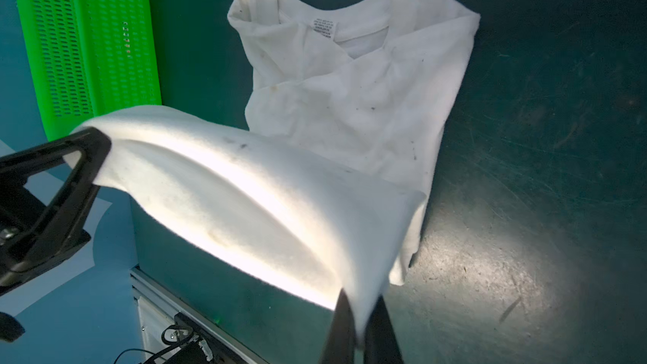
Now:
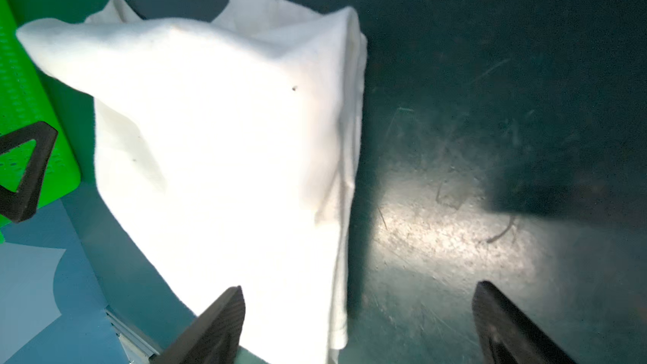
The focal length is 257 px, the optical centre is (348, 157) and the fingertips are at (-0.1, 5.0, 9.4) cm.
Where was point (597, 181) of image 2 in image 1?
[632, 96]
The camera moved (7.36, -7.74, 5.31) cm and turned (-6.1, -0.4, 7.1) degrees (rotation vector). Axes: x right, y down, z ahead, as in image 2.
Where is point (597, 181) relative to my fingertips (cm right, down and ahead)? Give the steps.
Same point in image 1: (632, 96)
Lens distortion: small
Corrected for the turn = (632, 96) rotated by (6.1, 0.4, -7.1) degrees = (635, 29)
Disparity in y = 29 - 181 = -152 px
Pixels from centre = 29 - 157 = -128 px
Depth = (focal length · move down - pixels from centre · move ahead) / disparity = (257 · (-7.74) - (-128) · 5.31) / (-152) = (-1989.18 - (-679.68)) / (-152) = -1309.5 / (-152) = 8.6 cm
Right of the camera = (x - centre x) · depth / focal length = (597 - 348) · 8.6 / 257 = 8.3 cm
Down from the camera = (y - centre y) · depth / focal length = (181 - 157) · 8.6 / 257 = 0.8 cm
From the fingertips = (right, down, depth) - fingertips = (8.3, 0.8, 8.6) - (-0.1, 5.0, 9.4) = (8.4, -4.2, -0.8) cm
Between the fingers? no
